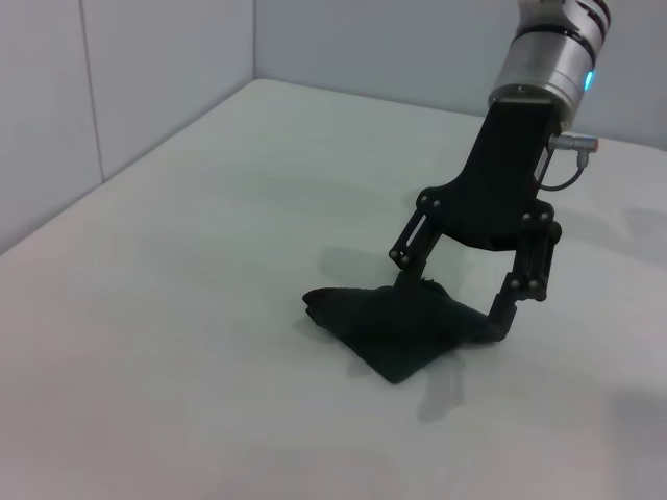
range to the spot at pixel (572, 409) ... 453 mm
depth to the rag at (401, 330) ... 488 mm
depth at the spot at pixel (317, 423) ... 420 mm
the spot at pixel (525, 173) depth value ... 428 mm
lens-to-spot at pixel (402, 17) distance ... 894 mm
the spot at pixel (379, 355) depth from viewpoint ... 473 mm
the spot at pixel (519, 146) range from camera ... 436 mm
